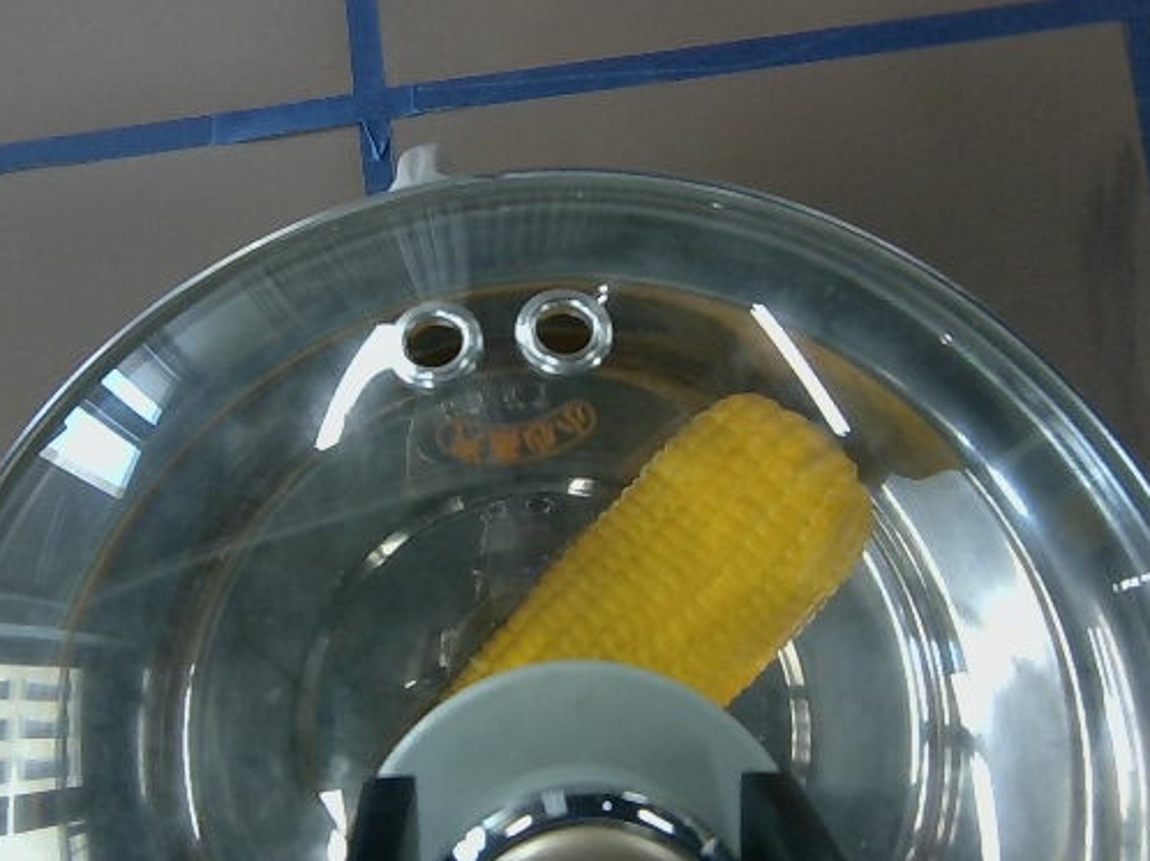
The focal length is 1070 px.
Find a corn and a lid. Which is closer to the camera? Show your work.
Corn: at (740, 525), depth ≈ 23.0 cm
Lid: at (232, 559), depth ≈ 25.9 cm
Depths: 23.0 < 25.9
Closer to the camera: corn
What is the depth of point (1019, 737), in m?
0.223
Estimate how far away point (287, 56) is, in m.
0.335
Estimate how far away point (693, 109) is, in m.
0.332
